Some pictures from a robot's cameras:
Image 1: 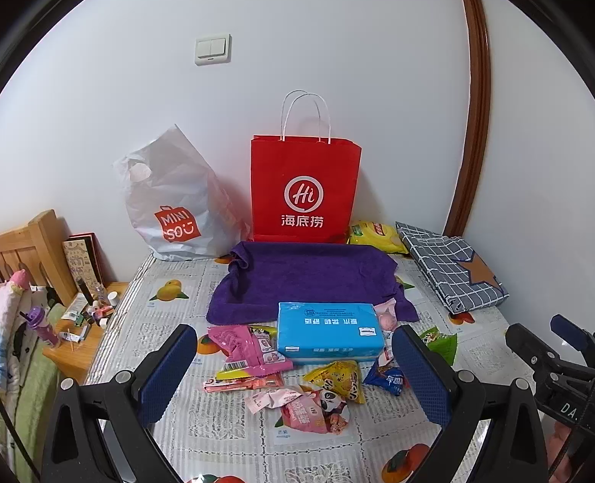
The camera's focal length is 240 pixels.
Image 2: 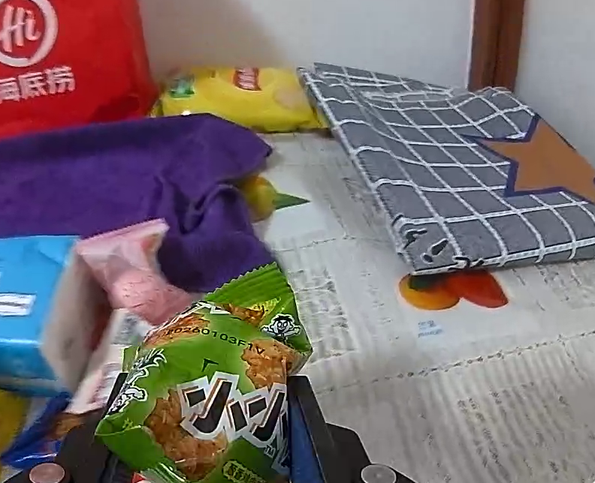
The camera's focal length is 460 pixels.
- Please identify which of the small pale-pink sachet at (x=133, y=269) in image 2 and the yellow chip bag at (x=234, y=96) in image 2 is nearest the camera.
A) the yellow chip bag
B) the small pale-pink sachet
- B
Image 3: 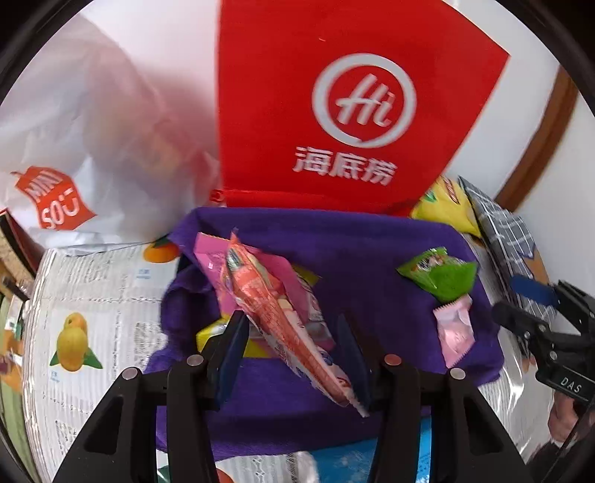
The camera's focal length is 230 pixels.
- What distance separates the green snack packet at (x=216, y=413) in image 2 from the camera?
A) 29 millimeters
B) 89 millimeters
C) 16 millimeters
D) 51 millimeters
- B
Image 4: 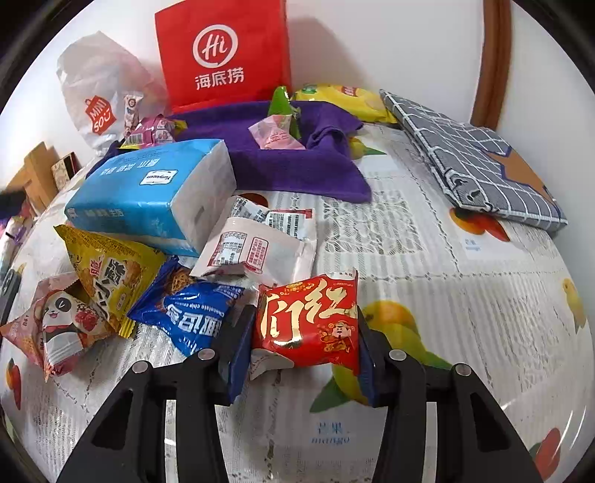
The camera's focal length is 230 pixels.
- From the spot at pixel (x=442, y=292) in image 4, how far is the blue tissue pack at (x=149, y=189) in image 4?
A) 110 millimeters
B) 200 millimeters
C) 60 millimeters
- B
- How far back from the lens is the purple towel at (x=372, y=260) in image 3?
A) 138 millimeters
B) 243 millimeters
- B
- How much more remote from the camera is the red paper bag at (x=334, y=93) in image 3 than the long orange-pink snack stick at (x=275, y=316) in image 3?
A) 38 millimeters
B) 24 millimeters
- B
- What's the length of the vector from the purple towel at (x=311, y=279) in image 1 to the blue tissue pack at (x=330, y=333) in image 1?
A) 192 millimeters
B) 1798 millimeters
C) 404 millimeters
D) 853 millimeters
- A
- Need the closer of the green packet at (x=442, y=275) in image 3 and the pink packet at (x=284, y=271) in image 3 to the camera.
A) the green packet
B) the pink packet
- B
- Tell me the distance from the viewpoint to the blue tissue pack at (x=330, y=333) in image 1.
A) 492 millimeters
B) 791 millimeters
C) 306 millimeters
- C
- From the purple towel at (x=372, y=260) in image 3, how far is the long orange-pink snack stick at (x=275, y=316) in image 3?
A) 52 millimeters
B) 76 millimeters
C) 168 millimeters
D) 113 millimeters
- C
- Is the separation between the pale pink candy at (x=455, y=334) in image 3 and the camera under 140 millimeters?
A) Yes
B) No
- B
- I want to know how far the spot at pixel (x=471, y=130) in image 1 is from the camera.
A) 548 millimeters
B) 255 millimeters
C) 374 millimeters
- A
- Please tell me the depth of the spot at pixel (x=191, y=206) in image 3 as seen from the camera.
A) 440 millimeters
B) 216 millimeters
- B
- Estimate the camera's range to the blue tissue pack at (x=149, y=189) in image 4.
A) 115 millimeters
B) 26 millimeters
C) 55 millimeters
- A
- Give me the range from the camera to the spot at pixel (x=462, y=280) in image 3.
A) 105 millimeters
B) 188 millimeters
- B
